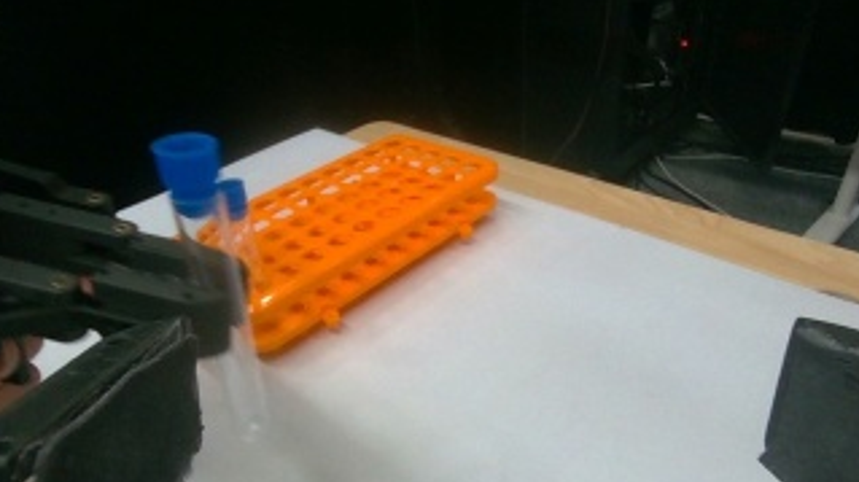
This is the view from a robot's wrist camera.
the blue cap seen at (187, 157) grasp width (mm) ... 15
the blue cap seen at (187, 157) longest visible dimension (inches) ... 0.9
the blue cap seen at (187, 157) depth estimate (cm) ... 15.5
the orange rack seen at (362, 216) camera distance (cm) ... 41.4
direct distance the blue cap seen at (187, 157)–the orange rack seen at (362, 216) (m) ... 0.261
